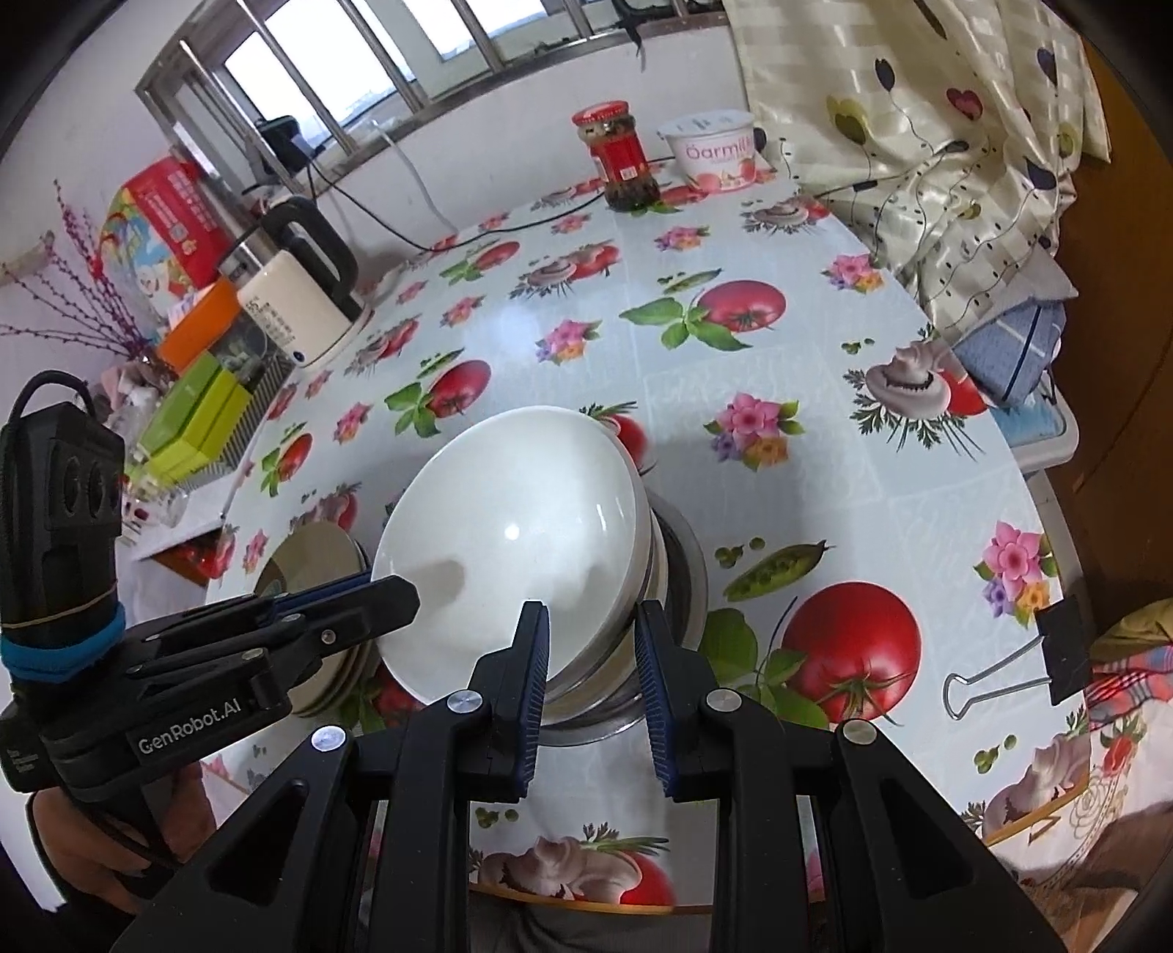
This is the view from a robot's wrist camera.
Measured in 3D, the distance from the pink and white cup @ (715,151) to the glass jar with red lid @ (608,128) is 11.7 cm.
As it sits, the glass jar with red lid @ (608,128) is 13.2 cm tall.
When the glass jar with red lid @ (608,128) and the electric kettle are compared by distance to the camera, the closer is the glass jar with red lid.
